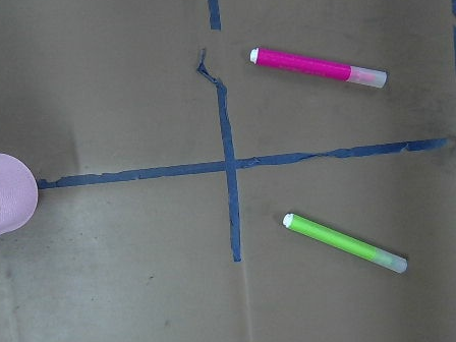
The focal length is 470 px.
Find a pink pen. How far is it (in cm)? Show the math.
Pixel: (261, 56)
Edges: (251, 54), (385, 80)
Size in pixels = sqrt((385 - 251)^2 + (80 - 54)^2) = 136 px
Real size: about 13.4 cm
Depth = focal length * real size / size in pixels = 470 * 13.4 / 136 = 46.3 cm
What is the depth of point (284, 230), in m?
0.487
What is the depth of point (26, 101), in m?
0.474
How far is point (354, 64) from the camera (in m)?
0.468
